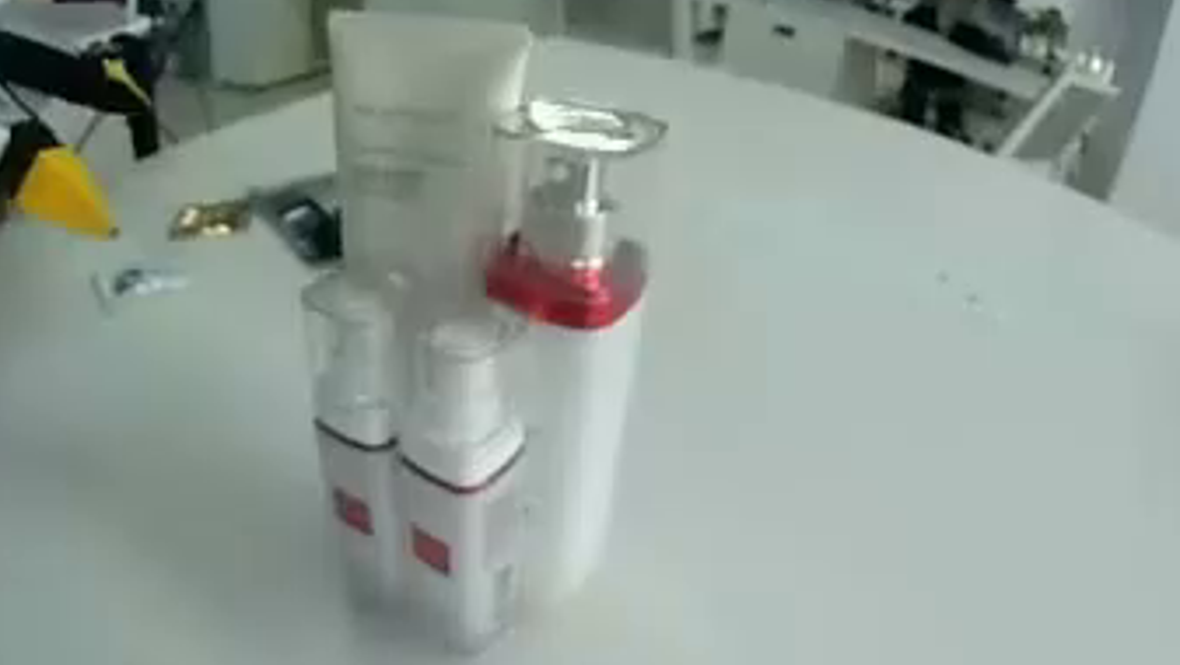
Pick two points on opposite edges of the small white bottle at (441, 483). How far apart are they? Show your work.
True size ≈ 3.3 cm
Endpoints: (397, 483), (516, 483)
Size in pixels = 516 - 397 = 119 px
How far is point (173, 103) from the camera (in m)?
2.95
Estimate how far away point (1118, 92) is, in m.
2.10
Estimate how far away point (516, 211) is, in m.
0.19
